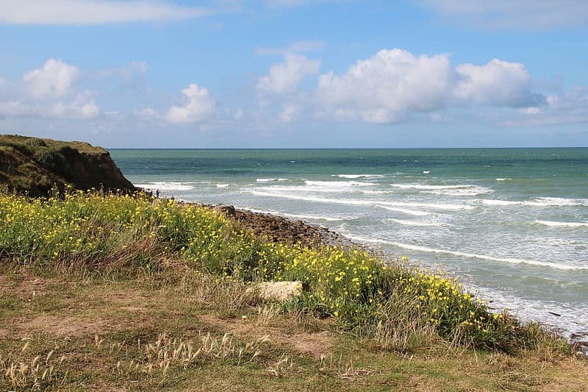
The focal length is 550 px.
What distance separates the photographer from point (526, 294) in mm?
13312

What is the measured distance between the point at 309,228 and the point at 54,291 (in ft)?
49.9

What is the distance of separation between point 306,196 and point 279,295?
1213 inches

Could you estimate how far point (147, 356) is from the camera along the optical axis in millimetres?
6285

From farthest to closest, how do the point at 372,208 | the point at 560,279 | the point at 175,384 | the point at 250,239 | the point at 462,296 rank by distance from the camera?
the point at 372,208 > the point at 560,279 > the point at 250,239 > the point at 462,296 > the point at 175,384

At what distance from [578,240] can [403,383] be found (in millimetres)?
17247

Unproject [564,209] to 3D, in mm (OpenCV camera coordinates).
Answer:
(14695, 718, 29906)

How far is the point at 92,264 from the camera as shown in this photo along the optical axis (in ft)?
32.5

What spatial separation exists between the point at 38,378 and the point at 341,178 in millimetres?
57713

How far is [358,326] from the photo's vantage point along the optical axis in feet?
25.1

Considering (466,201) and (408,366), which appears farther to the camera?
(466,201)

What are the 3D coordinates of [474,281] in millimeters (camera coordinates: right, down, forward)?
(4749, 2244, 14508)

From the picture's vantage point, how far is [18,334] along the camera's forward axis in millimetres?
6723

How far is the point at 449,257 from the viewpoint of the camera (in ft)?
57.3

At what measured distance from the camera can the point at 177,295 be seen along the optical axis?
8.88 m

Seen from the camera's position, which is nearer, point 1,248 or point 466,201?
point 1,248

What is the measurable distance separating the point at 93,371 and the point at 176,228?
19.5 ft

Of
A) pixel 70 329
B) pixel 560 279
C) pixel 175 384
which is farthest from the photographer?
pixel 560 279

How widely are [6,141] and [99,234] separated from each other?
13.9m

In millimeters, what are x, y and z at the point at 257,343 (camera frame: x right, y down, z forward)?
(-454, 1836, 6883)

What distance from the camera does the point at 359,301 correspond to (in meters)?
8.39

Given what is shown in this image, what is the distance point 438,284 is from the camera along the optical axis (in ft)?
27.2

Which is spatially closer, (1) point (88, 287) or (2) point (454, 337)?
(2) point (454, 337)
